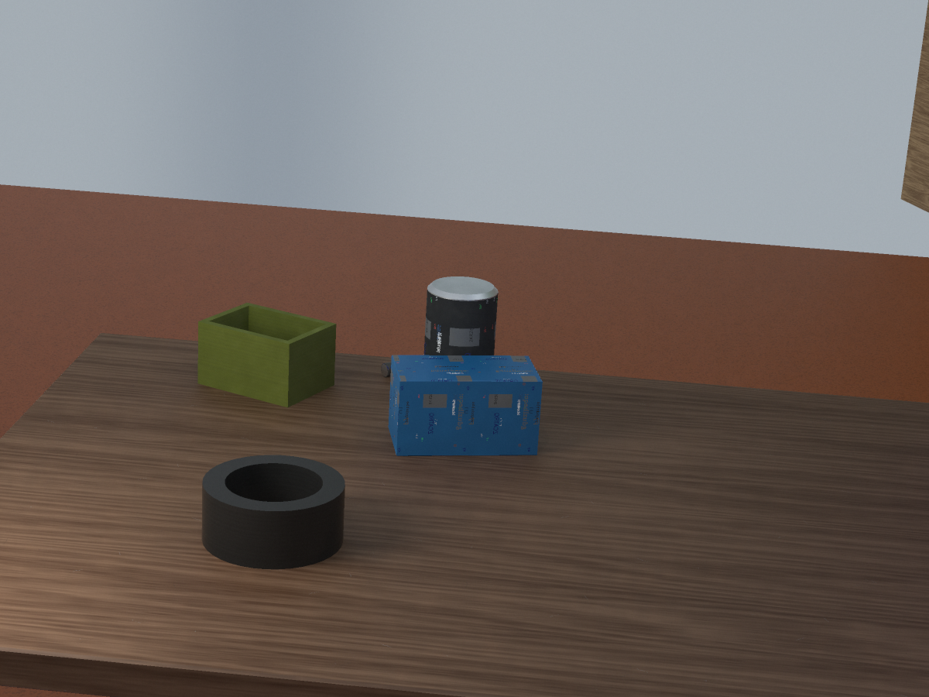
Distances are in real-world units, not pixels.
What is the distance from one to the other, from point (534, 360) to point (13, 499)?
336.4 centimetres

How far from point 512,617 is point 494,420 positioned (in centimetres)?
31.0

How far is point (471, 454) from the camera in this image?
5.140 ft

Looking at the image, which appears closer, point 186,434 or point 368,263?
point 186,434

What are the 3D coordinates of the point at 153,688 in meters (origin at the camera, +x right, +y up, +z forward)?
(-0.210, -0.230, 1.193)

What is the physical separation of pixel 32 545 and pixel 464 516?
0.34 m

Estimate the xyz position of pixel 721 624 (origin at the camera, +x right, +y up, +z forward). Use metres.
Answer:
(0.187, -0.202, 1.287)

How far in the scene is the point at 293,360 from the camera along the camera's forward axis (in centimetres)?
164.7

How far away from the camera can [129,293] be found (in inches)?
201.24

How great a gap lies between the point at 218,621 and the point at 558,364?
138.00 inches

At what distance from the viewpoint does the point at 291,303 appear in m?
5.11

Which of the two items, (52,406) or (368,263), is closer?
(52,406)

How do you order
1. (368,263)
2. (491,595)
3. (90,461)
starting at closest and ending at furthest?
(491,595) → (90,461) → (368,263)

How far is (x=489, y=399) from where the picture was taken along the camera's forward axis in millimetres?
1552

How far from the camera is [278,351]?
5.395ft

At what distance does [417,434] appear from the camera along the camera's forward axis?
5.095ft

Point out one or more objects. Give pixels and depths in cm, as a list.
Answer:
- box [464, 405]: 155.1 cm

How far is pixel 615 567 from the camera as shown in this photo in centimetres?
136.8
